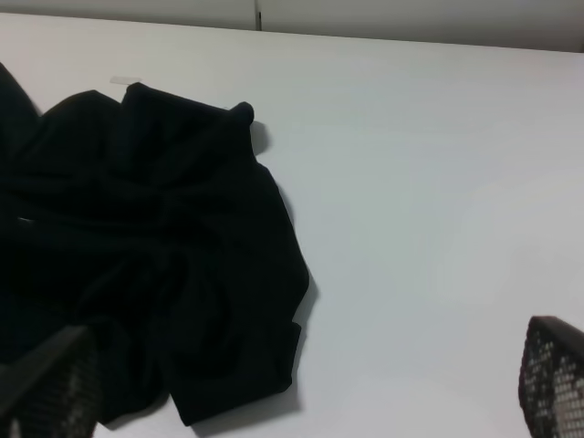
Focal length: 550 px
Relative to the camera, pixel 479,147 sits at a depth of 560 mm.
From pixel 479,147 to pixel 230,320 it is 325 mm.
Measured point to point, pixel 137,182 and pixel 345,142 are 207 mm apart.
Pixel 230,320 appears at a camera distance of 377 mm.
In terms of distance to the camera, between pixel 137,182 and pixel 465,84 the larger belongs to pixel 465,84.
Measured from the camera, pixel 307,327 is 422 mm away.
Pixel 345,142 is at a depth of 559 mm.
